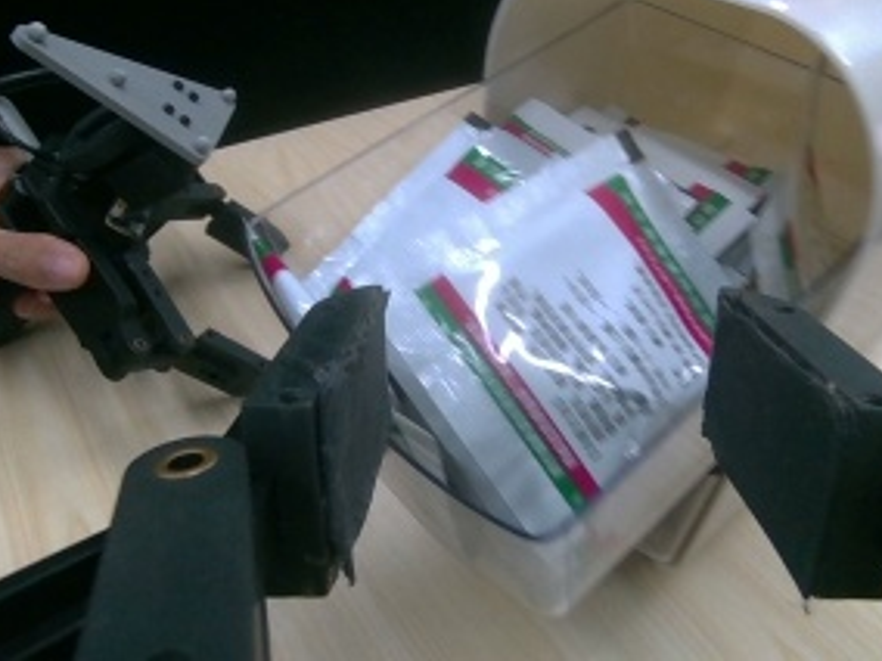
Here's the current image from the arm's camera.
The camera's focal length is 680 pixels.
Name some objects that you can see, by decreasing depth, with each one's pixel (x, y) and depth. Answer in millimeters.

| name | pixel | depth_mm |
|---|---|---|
| clear plastic container | [700, 85] | 237 |
| white foil packet | [548, 336] | 143 |

